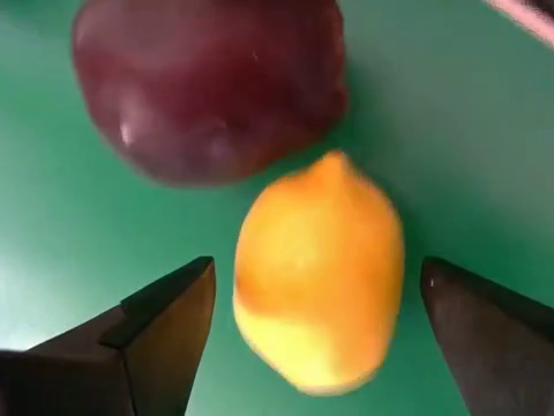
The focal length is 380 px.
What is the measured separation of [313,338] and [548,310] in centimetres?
4.9

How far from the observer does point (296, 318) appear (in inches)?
3.54

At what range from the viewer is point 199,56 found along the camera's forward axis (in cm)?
7.7

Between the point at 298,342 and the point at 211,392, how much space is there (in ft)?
0.279

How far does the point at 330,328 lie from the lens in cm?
8.8

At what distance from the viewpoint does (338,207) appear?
88mm

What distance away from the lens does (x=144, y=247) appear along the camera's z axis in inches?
6.45

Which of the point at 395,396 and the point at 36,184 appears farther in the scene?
the point at 36,184

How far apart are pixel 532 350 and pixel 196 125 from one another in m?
0.079

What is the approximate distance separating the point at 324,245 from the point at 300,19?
50 mm

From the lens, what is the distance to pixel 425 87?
0.388ft

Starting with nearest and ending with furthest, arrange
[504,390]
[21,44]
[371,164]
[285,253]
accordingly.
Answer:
[504,390] < [285,253] < [371,164] < [21,44]

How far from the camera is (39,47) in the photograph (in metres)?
0.179

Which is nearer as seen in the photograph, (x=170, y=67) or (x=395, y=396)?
(x=170, y=67)

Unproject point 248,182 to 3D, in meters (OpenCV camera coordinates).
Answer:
(-0.011, -0.010, 0.144)

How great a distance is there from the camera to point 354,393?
0.135 metres

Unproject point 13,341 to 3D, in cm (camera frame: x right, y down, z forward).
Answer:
(-13.8, 7.0, 19.8)

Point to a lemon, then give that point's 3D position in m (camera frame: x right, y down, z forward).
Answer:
[319,272], at (0.010, 0.015, 0.086)
